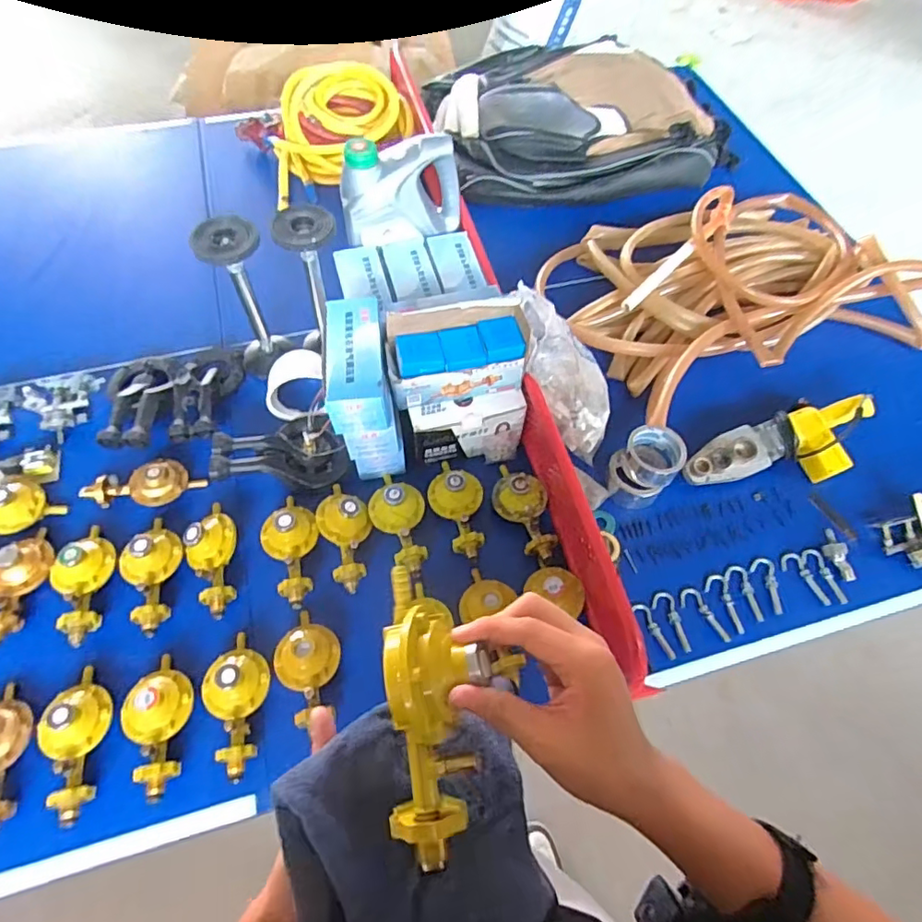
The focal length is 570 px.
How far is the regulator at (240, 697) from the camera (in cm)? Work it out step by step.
Opposite edges: (243, 632), (217, 762)
Actual size: about 16.9 cm
Size in pixels = sqrt((243 - 217)^2 + (762 - 632)^2) = 133 px
Depth = focal length * actual size / size in pixels = 570 * 16.9 / 133 = 72.4 cm
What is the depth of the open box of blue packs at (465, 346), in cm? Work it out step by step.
Opposite edges: (386, 360), (530, 340)
Actual size: about 21.0 cm
Size in pixels = sqrt((530 - 386)^2 + (360 - 340)^2) = 145 px
Depth = focal length * actual size / size in pixels = 570 * 21.0 / 145 = 82.6 cm
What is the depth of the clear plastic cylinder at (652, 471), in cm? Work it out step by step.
Opposite edges: (674, 431), (616, 498)
Actual size: about 14.0 cm
Size in pixels = sqrt((674 - 616)^2 + (498 - 431)^2) = 89 px
Depth = focal length * actual size / size in pixels = 570 * 14.0 / 89 = 89.7 cm
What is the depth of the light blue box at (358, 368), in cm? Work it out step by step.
Opposite edges: (344, 300), (361, 430)
Actual size: about 18.6 cm
Size in pixels = sqrt((361 - 344)^2 + (430 - 300)^2) = 131 px
Depth = focal length * actual size / size in pixels = 570 * 18.6 / 131 = 80.9 cm
